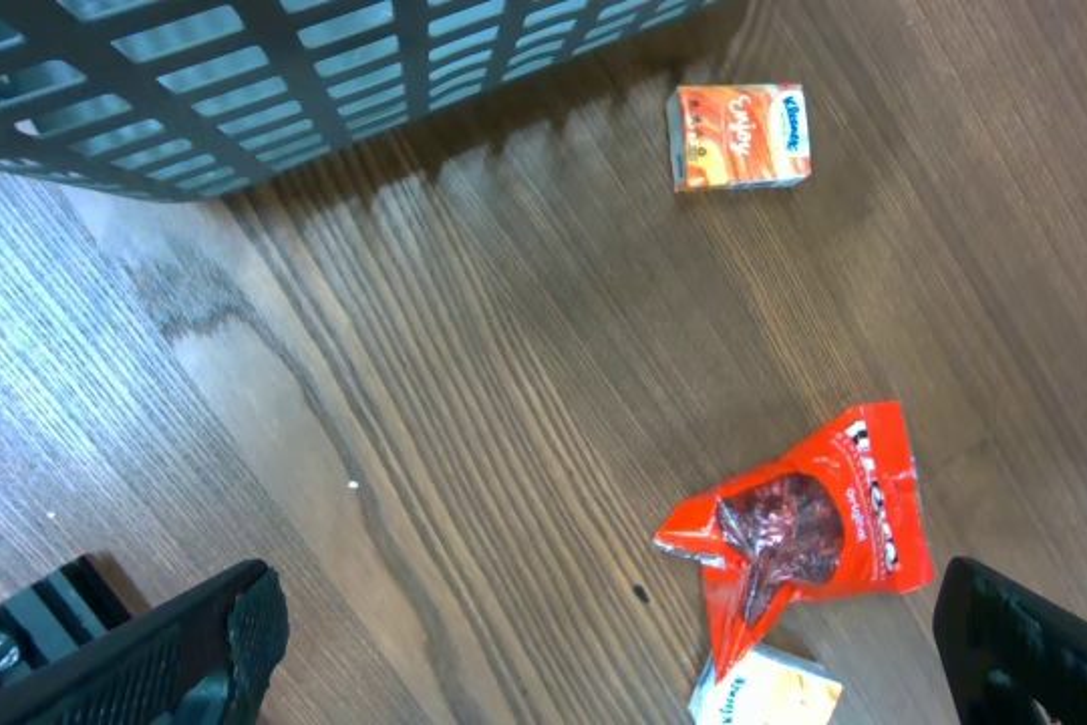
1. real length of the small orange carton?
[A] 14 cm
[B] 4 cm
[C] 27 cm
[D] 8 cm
D
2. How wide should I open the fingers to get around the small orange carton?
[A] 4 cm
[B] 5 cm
B
